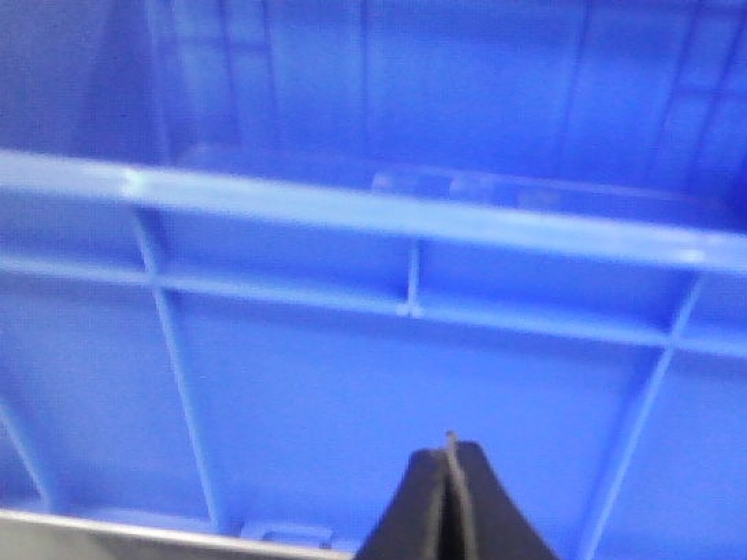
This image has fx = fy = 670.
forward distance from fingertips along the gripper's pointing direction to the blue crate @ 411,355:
8 cm
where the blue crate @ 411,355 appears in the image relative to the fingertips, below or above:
above
